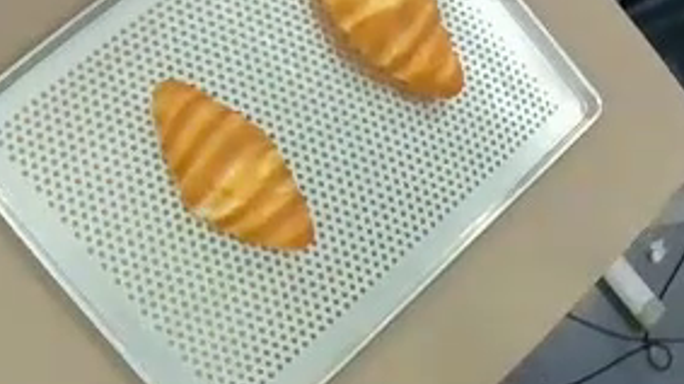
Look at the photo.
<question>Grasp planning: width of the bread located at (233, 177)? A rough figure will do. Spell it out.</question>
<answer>three inches</answer>
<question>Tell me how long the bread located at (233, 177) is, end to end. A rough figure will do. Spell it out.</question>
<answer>five inches</answer>
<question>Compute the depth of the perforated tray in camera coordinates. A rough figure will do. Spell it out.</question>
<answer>twenty-four inches</answer>
